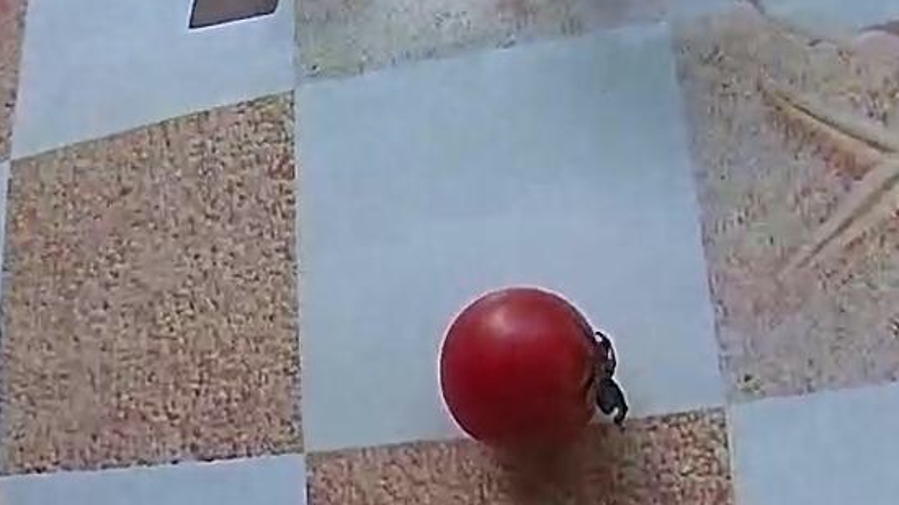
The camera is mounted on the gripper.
Do you know how wide the red fruit seen at (523, 365) is? Answer: ~0.9 in
Find the depth of the red fruit seen at (523, 365). Answer: ~5.2 in
